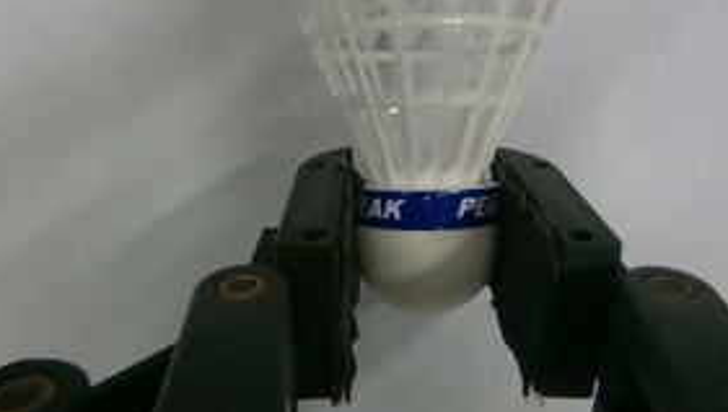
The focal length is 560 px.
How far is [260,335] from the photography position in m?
0.062

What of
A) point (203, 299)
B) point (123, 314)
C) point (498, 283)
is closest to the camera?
point (203, 299)

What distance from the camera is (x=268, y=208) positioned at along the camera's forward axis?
5.01 inches

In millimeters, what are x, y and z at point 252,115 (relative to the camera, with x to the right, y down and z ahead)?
(-26, -21, 129)

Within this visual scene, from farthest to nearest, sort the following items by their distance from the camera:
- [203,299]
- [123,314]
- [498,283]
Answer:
[123,314] > [498,283] > [203,299]

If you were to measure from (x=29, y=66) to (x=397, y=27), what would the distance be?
0.096 meters

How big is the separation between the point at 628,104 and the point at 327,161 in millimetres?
81

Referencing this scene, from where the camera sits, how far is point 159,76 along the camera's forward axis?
0.421 ft

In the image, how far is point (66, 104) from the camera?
126mm

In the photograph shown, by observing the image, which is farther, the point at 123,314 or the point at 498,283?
the point at 123,314

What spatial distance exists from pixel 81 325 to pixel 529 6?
110 mm

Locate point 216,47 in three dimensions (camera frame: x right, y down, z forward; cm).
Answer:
(-3.4, -3.7, 13.0)

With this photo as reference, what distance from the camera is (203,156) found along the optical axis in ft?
0.418

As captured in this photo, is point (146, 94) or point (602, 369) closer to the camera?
point (602, 369)

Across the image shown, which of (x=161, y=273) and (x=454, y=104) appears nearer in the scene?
(x=454, y=104)

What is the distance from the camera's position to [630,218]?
0.132 meters

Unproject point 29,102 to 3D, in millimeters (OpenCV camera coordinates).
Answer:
(-76, -24, 126)

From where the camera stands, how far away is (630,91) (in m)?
0.135

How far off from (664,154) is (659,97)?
0.56 inches

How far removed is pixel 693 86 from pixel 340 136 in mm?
88

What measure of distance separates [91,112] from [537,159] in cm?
9.8

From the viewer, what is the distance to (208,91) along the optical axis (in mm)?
129

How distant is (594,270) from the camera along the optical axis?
0.071 metres
